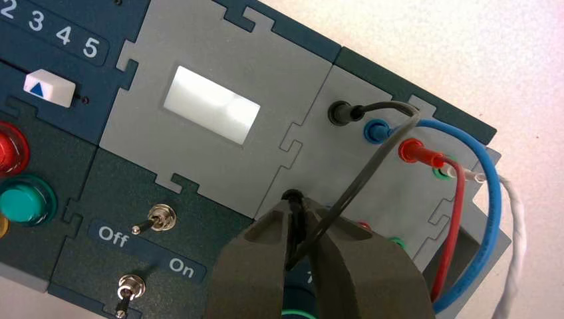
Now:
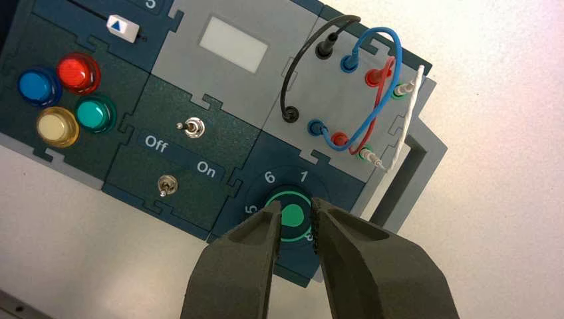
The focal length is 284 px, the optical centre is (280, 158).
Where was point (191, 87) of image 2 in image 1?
[155, 164]
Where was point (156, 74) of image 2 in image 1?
[106, 148]
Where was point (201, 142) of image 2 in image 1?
[172, 235]
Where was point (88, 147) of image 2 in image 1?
[22, 241]
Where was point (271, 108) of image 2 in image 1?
[266, 192]
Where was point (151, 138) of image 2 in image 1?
[106, 230]
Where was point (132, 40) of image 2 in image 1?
[66, 104]
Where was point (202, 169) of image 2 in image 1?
[176, 268]
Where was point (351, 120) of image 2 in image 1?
[377, 206]
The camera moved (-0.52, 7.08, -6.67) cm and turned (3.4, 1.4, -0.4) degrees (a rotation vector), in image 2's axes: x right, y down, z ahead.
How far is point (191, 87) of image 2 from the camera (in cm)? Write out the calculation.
Same point in image 1: (155, 164)
Lens distortion: small
Without the rotation = (155, 164) rotated by (-3.4, -1.4, 0.4) degrees = (146, 180)
Parallax in y = 180 - 87 = 93 px
Pixels from centre = 180 - 158 = 22 px
Depth = (focal length · move down - pixels from centre · move ahead) / parallax = (284 · 7.08 - 22 · (-6.67)) / 93 = (2010.72 - (-146.74)) / 93 = 2157.46 / 93 = 23.2 cm
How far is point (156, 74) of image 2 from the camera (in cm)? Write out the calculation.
Same point in image 1: (106, 148)
Lens distortion: small
Without the rotation = (106, 148) rotated by (-3.4, -1.4, 0.4) degrees = (96, 164)
Parallax in y = 164 - 74 = 90 px
Pixels from centre = 164 - 158 = 6 px
Depth = (focal length · move down - pixels from centre · move ahead) / parallax = (284 · 7.08 - 6 · (-6.67)) / 90 = (2010.72 - (-40.02)) / 90 = 2050.74 / 90 = 22.8 cm
